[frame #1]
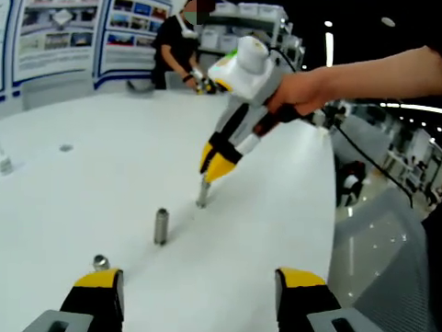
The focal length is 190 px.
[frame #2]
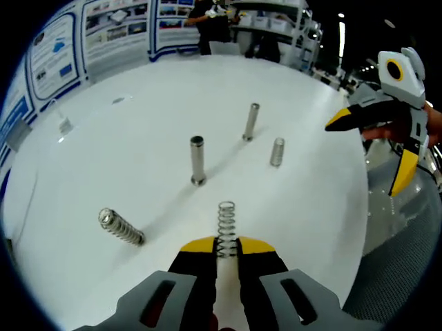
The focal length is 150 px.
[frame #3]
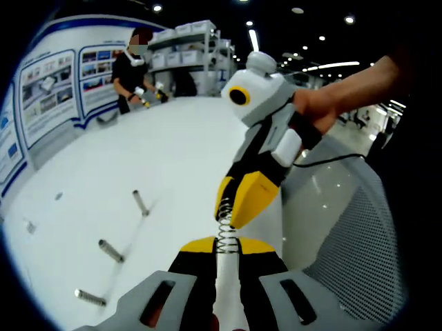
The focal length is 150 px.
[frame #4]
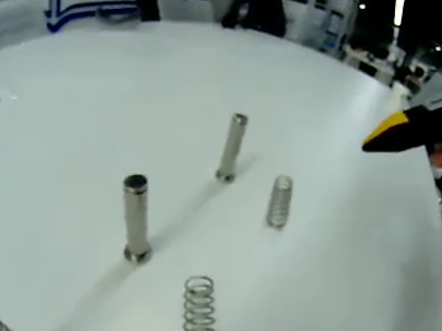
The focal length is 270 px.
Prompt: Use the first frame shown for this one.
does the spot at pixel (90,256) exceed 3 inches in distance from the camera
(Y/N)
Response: Y

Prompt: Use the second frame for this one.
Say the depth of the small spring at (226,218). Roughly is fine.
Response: Close to 5 inches.

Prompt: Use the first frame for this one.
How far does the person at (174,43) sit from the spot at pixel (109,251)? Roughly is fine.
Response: It's about 57 inches.

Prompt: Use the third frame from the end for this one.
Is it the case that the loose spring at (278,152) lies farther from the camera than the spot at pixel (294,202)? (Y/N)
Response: Y

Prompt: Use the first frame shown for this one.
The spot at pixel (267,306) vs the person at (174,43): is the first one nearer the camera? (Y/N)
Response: Y

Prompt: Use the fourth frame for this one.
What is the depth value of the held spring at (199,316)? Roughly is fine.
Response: Roughly 5 inches.

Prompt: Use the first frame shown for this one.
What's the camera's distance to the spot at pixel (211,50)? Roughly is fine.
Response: Estimated at 91 inches.

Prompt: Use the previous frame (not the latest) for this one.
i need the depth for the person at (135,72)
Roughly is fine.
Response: Roughly 38 inches from the viewpoint.

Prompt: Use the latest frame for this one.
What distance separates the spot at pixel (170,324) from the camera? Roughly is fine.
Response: Roughly 5 inches from the viewpoint.

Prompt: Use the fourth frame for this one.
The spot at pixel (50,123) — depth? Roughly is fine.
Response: About 10 inches.

